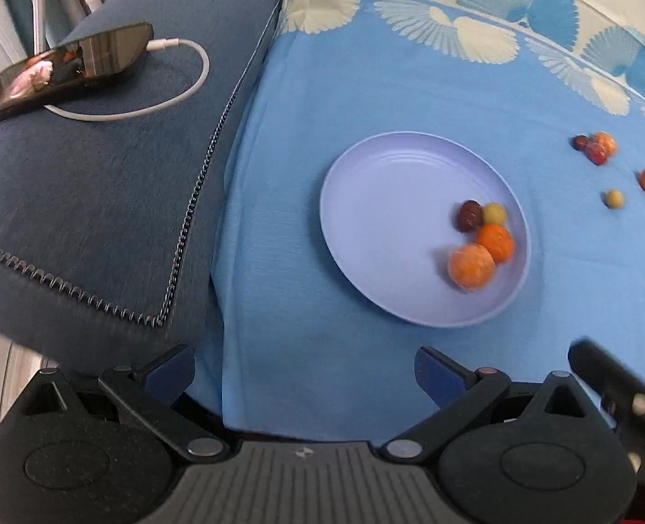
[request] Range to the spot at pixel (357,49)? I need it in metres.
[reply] 0.427 metres
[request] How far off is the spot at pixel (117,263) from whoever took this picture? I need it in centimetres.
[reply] 17.5 centimetres
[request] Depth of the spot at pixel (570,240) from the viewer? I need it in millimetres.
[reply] 304 millimetres
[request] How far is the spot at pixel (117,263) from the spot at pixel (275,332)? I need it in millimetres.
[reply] 131 millimetres
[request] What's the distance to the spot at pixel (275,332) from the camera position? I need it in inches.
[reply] 10.2 inches
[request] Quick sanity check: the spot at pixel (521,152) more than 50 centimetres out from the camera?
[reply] no
